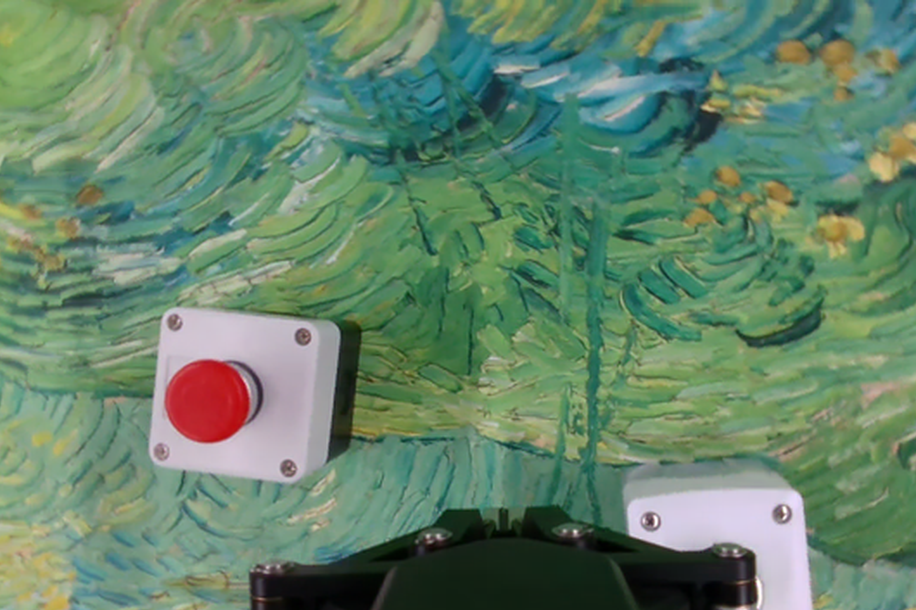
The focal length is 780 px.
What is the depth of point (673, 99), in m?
0.393
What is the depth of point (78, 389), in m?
0.426
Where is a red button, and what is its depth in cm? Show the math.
Position in the image: (211, 400)
Opposite edges: (211, 360), (211, 441)
Apparent span = 441 - 360 = 81 px
Physical span ~ 3.4 cm
Distance from the camera = focal length * physical span / apparent span = 780 * 3.4 / 81 = 32.7 cm
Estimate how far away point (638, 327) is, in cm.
39.6
